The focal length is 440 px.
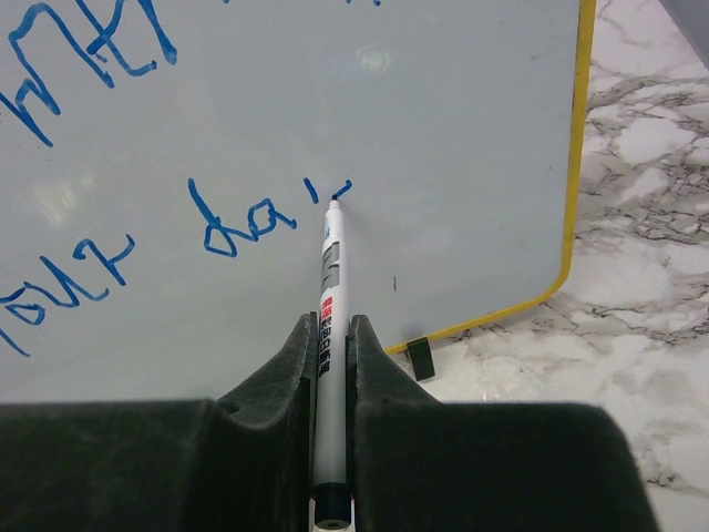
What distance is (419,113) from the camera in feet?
0.594

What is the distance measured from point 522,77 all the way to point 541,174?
0.174 ft

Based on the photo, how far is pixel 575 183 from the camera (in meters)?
0.224

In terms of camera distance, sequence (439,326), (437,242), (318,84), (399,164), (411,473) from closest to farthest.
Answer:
(411,473)
(318,84)
(399,164)
(437,242)
(439,326)

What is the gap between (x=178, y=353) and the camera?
0.781 feet

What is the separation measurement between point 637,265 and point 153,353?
12.29 inches

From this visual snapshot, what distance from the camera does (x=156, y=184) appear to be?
176mm

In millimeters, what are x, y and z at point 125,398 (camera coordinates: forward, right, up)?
(252, -136, -76)

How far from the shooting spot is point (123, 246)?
19.0 cm

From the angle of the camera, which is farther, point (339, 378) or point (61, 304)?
point (61, 304)

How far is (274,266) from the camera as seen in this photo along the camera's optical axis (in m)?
0.215

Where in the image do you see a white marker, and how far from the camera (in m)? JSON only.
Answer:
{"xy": [329, 277], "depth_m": 0.153}

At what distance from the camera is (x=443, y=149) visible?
19.4 cm

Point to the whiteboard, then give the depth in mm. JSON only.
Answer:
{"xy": [443, 111], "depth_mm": 183}

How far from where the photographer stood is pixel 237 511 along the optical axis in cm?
5.0

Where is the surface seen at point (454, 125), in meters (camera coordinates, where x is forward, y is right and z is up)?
(0.188, 0.042, 0.062)

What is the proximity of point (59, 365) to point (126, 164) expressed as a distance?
0.126 m

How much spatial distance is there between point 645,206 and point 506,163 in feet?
0.567

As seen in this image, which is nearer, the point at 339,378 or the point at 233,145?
the point at 339,378
